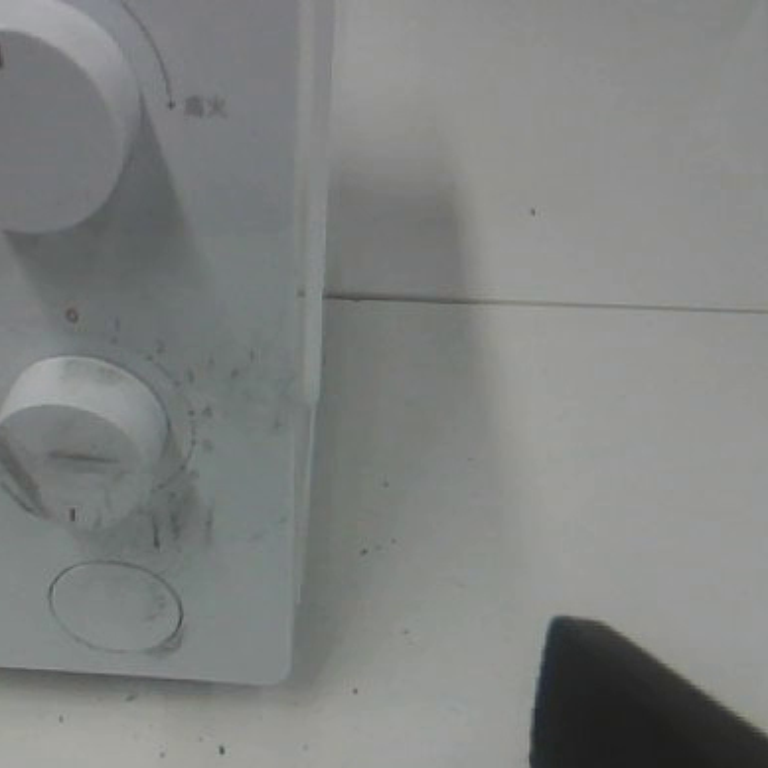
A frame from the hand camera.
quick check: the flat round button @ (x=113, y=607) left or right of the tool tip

left

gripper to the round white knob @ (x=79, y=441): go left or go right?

left

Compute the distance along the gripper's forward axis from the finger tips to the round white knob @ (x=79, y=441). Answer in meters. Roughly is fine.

0.09m

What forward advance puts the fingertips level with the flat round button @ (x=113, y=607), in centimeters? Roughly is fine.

13cm

